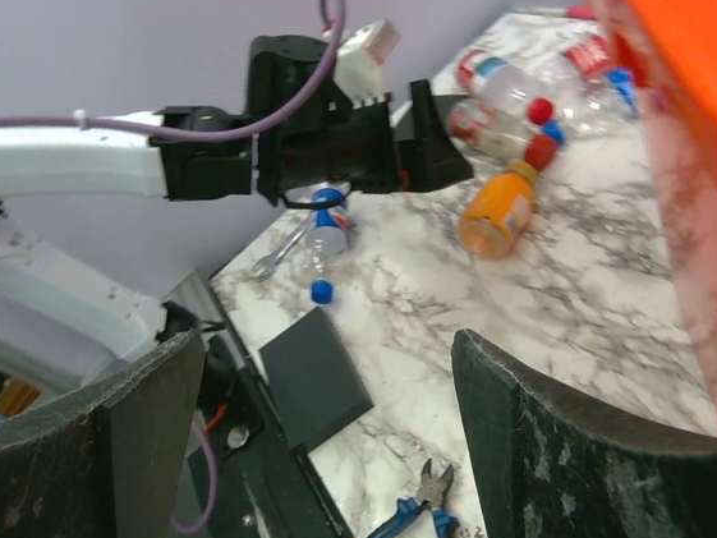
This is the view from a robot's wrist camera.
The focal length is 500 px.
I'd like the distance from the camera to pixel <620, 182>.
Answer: 56 centimeters
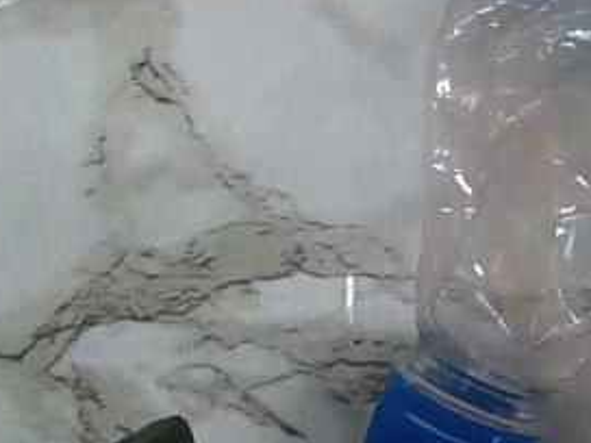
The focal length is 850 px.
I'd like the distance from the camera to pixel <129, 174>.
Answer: 20 centimeters
